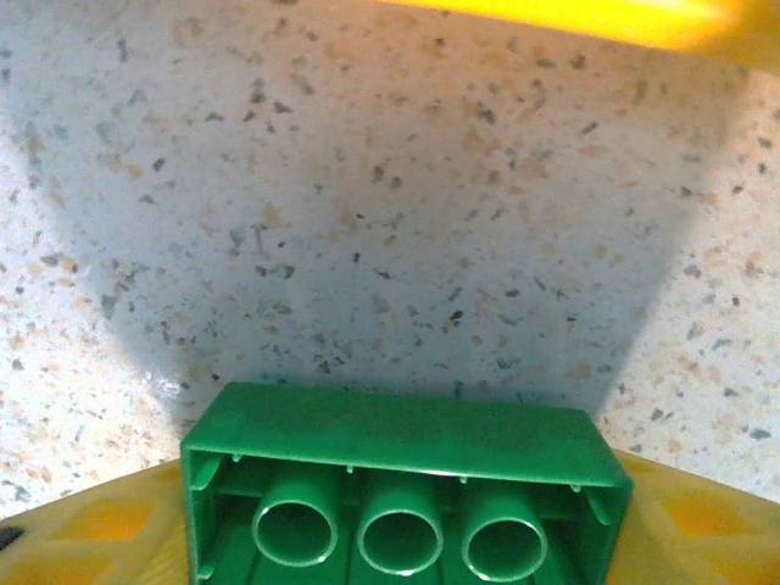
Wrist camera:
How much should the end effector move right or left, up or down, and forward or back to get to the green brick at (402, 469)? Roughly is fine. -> right 0cm, then up 2cm, then back 2cm
